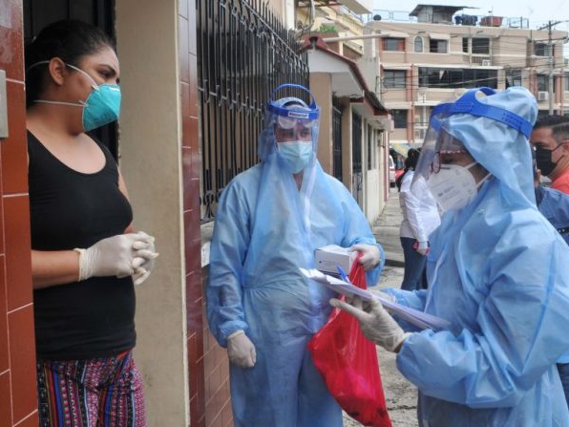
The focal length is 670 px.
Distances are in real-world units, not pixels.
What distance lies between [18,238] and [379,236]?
13.2 meters

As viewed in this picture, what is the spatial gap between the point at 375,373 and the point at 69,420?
1.37 metres

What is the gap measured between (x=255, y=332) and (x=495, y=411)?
1283 mm

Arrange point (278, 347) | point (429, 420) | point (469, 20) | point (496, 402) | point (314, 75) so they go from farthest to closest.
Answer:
point (469, 20)
point (314, 75)
point (278, 347)
point (429, 420)
point (496, 402)

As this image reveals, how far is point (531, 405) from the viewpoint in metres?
1.98

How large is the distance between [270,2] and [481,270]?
5.82 metres

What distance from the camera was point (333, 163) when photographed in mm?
10273

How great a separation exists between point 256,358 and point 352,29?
71.9ft

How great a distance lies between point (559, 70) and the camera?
2204 inches

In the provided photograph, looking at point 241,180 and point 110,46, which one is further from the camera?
point 241,180

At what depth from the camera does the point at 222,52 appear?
4.09m

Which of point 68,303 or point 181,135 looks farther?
point 181,135

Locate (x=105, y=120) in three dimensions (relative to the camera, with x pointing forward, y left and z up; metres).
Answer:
(2.21, 0.59, 0.31)

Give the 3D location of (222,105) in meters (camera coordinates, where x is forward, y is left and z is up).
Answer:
(4.09, 0.38, 0.66)

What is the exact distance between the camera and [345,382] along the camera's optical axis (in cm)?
280

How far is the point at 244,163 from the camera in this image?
4766mm

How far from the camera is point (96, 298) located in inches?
81.0

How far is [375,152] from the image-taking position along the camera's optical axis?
22445 millimetres

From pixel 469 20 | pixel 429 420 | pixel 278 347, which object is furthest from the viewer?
pixel 469 20

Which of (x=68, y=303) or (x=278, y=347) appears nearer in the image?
(x=68, y=303)

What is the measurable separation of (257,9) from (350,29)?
18994 millimetres

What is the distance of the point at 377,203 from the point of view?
64.6ft

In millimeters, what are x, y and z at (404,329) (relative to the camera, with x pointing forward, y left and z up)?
(2359, -426, -410)
